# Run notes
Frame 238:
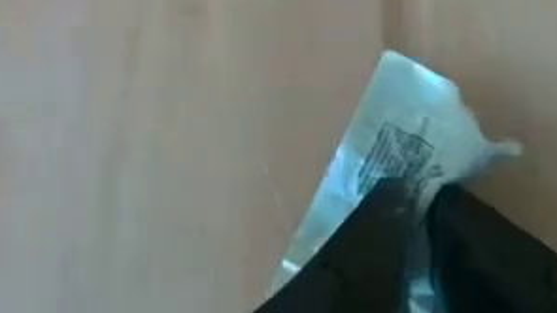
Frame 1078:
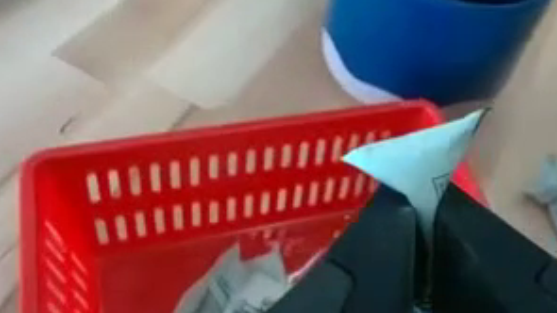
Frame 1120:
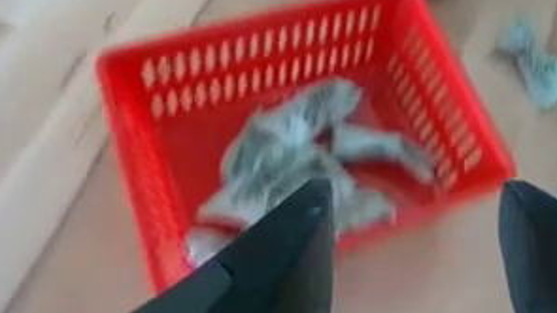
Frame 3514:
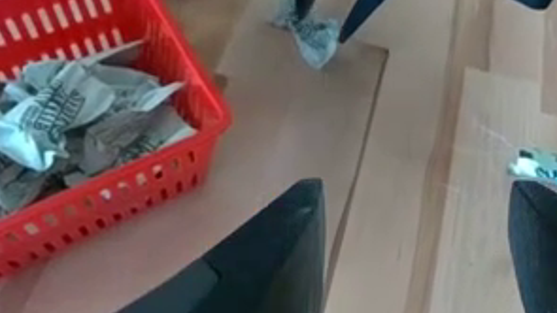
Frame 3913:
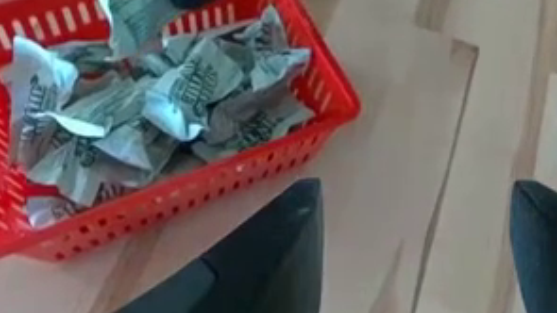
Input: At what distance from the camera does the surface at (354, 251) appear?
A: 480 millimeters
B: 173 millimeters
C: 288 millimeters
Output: C: 288 millimeters
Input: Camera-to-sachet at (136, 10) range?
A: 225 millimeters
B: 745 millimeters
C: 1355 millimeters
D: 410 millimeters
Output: A: 225 millimeters
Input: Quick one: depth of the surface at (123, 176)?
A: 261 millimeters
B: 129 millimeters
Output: A: 261 millimeters
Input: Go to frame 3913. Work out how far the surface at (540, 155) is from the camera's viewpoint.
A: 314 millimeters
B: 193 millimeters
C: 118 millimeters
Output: A: 314 millimeters
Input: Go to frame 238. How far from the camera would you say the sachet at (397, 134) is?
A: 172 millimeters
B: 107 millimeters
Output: B: 107 millimeters
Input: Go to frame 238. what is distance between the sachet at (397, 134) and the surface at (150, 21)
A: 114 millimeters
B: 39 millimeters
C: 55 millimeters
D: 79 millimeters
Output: C: 55 millimeters
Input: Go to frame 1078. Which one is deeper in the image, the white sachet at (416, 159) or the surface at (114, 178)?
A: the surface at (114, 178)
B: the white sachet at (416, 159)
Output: A: the surface at (114, 178)
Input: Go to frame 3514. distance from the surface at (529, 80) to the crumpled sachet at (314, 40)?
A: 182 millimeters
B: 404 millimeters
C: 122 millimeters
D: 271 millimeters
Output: C: 122 millimeters
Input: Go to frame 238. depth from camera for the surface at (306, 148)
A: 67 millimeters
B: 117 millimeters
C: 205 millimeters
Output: B: 117 millimeters
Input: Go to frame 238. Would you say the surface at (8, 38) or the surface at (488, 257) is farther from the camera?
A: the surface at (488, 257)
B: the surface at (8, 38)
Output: B: the surface at (8, 38)
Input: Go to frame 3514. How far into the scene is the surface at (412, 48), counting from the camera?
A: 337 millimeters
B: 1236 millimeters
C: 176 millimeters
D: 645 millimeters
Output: A: 337 millimeters
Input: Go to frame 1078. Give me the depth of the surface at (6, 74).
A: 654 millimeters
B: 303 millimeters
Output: B: 303 millimeters
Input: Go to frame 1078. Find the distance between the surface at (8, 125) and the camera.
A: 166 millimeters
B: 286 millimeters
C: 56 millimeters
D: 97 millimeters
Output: B: 286 millimeters
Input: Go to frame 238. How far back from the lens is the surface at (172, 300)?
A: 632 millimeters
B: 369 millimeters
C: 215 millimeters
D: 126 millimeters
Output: D: 126 millimeters
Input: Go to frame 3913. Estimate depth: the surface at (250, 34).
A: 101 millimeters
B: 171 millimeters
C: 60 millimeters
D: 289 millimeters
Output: D: 289 millimeters
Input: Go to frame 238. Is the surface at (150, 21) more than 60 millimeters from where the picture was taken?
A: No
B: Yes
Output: B: Yes
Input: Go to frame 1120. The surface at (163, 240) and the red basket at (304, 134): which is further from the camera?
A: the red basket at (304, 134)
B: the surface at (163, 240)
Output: A: the red basket at (304, 134)
